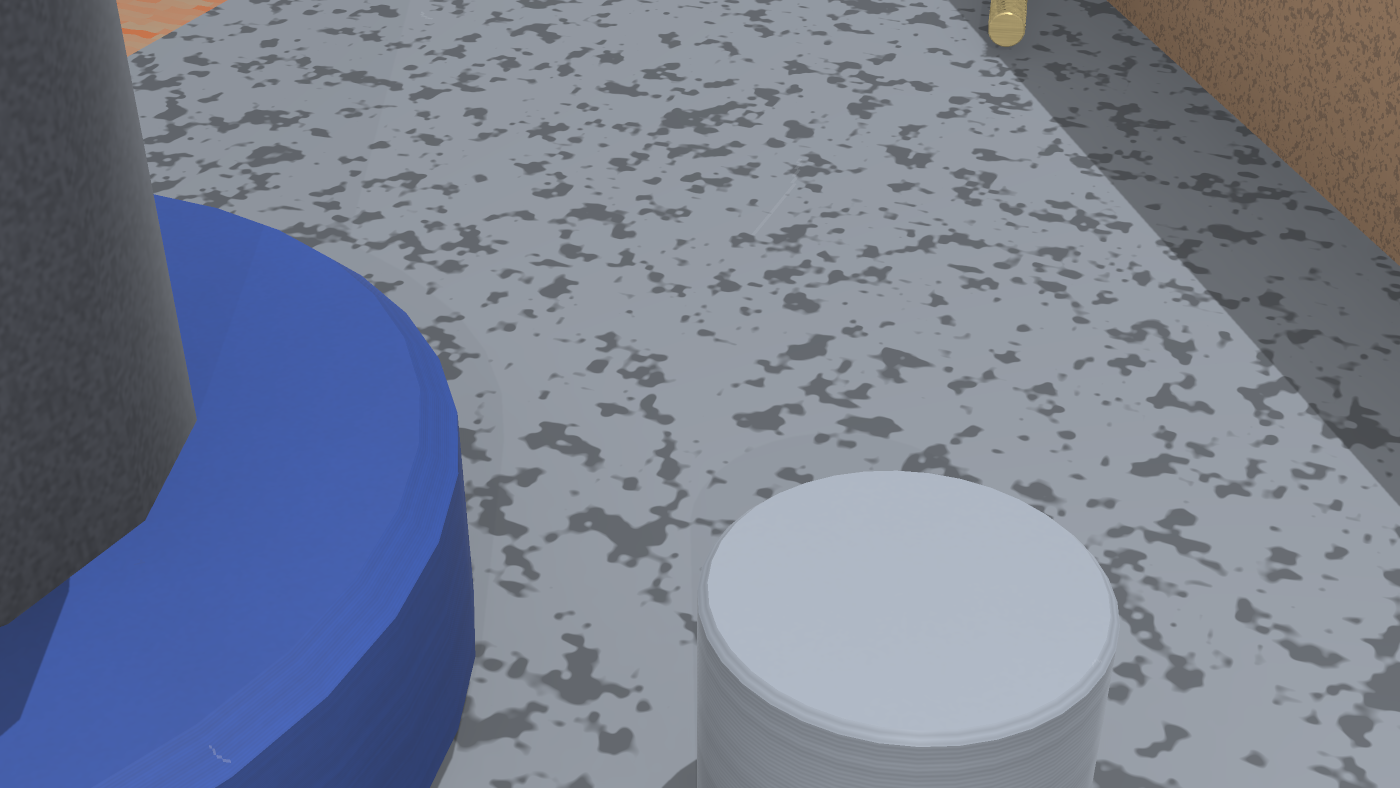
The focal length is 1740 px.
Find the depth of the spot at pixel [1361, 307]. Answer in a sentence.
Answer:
The spot at pixel [1361, 307] sits 11.2 inches from the camera.
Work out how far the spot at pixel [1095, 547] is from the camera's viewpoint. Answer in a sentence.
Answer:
The z-distance from the camera to the spot at pixel [1095, 547] is 9.1 inches.
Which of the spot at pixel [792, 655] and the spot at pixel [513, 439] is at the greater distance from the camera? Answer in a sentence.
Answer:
Of the two, the spot at pixel [792, 655] and the spot at pixel [513, 439], the farther is the spot at pixel [513, 439].
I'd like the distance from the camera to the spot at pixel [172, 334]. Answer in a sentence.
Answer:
The range from the camera to the spot at pixel [172, 334] is 7.3 inches.
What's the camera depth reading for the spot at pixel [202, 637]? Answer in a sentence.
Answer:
The distance between the lens and the spot at pixel [202, 637] is 6.5 inches.
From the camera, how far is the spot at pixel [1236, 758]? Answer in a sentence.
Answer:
From the viewpoint of this photo, the spot at pixel [1236, 758] is 7.8 inches away.
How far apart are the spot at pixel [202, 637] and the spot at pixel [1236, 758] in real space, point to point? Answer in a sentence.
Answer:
The real-world distance between the spot at pixel [202, 637] and the spot at pixel [1236, 758] is approximately 4.6 inches.
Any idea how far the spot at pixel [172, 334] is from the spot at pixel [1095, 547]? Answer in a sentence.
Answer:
Taking depth into account, the spot at pixel [172, 334] and the spot at pixel [1095, 547] are 4.8 inches apart.
